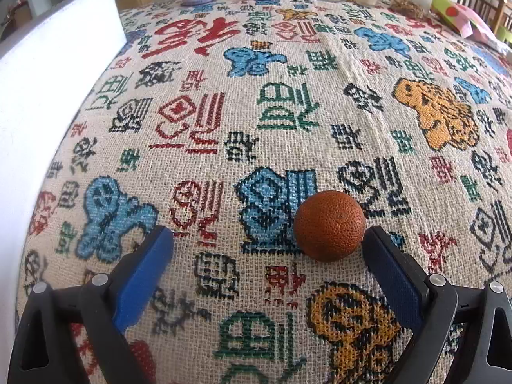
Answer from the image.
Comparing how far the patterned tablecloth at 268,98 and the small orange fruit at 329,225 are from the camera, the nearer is the small orange fruit.
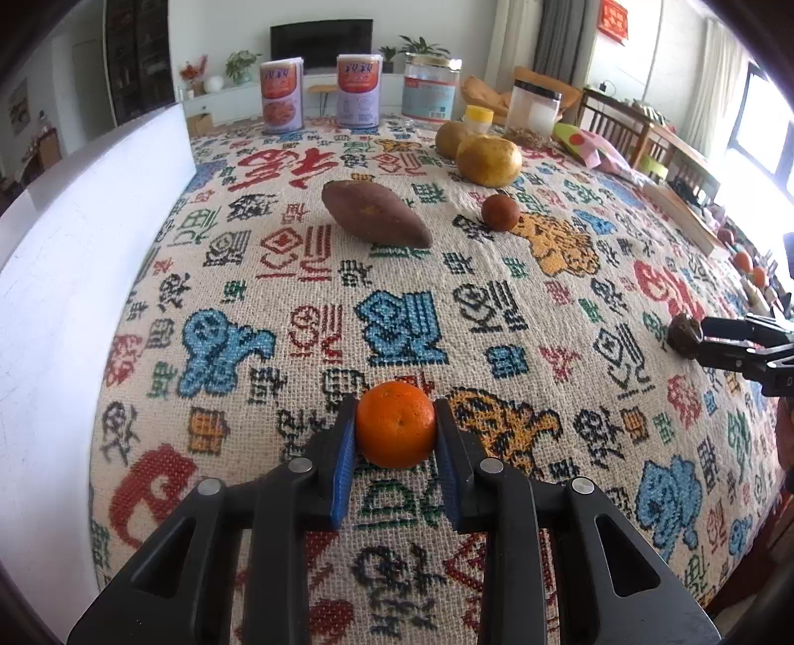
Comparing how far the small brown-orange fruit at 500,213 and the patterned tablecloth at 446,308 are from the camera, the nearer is the patterned tablecloth.
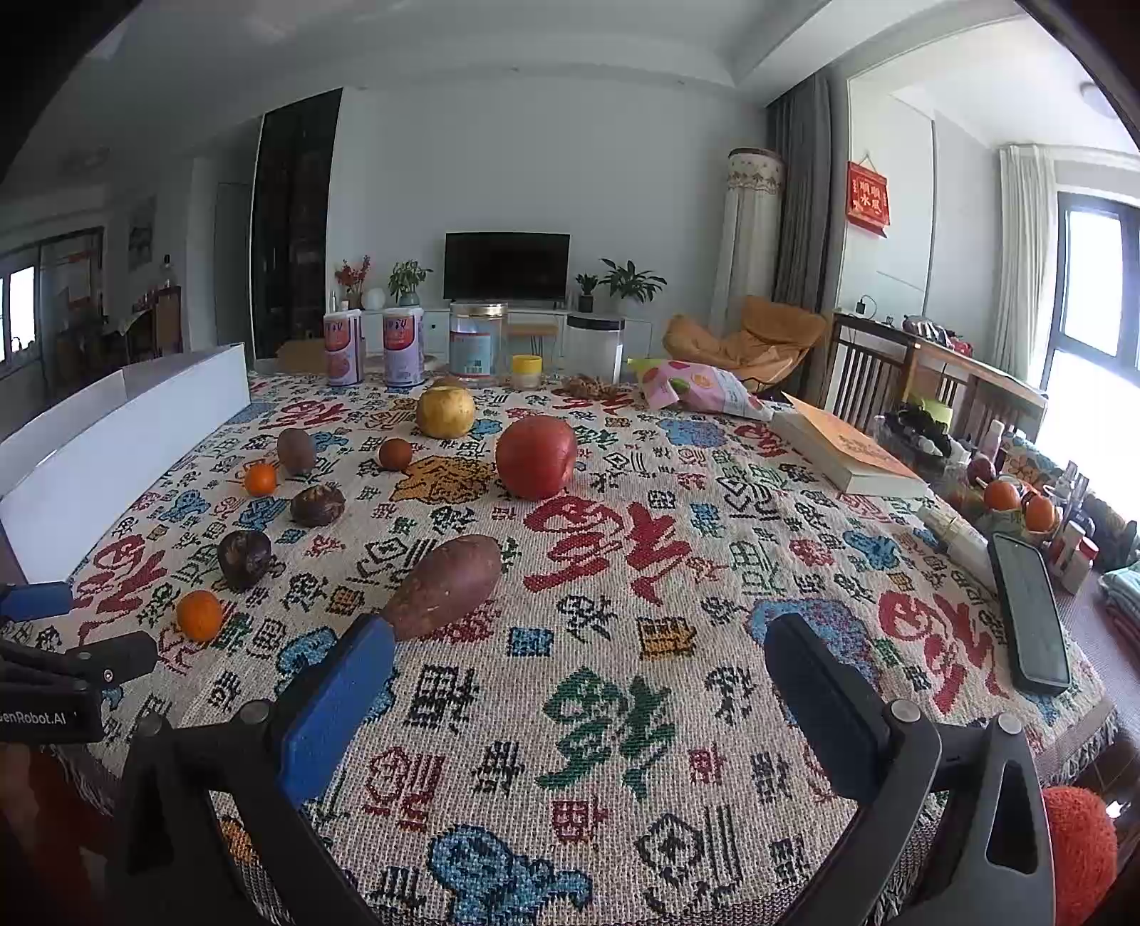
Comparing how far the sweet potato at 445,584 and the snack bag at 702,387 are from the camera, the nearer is the sweet potato.
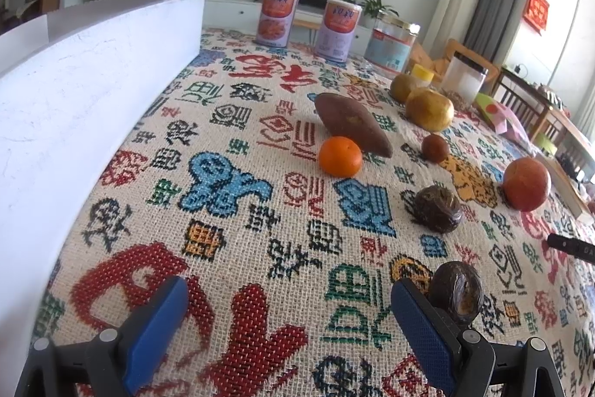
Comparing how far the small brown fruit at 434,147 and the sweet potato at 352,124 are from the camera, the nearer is the sweet potato.
